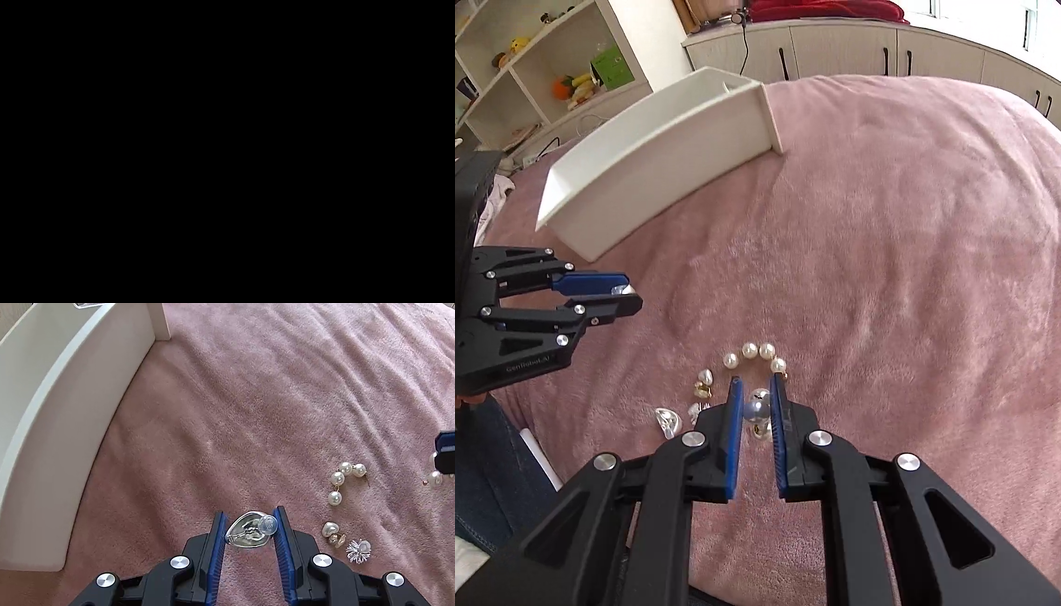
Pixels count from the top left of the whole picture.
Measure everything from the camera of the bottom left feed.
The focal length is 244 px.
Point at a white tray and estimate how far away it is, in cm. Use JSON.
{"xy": [46, 404], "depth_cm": 11.4}
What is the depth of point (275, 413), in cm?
22.0
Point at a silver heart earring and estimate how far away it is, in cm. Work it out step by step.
Position in the image: (249, 531)
Endpoints: (249, 548), (253, 511)
Apparent size = √((253 - 249)² + (548 - 511)²) = 37 px
Actual size ≈ 1.8 cm
Depth = focal length · actual size / apparent size = 244 · 1.8 / 37 = 11.9 cm
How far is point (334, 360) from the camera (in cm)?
25.1
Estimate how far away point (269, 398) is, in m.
0.226
